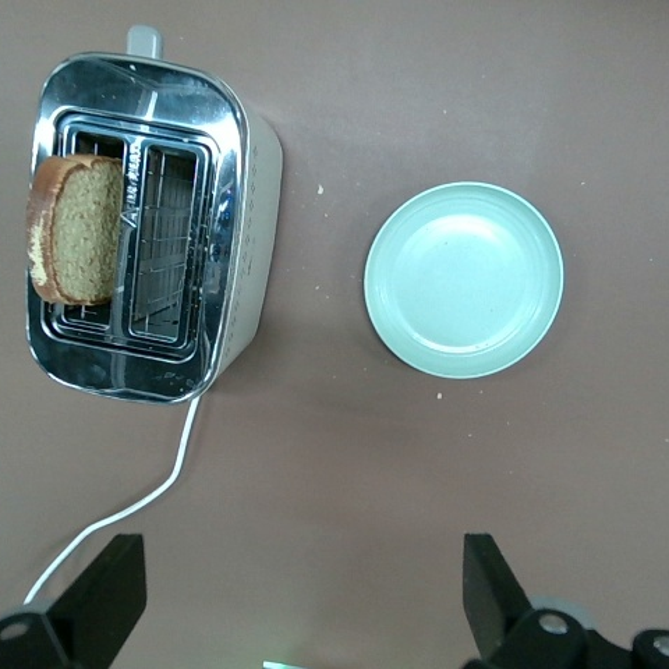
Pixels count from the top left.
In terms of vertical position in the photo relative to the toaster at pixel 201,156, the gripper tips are further down.
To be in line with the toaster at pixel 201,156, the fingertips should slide 3.4 inches to the left.
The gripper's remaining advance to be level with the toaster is 8.9 inches.
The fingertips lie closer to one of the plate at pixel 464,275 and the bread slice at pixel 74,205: the bread slice.
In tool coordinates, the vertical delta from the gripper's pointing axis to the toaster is 6.7 inches up.
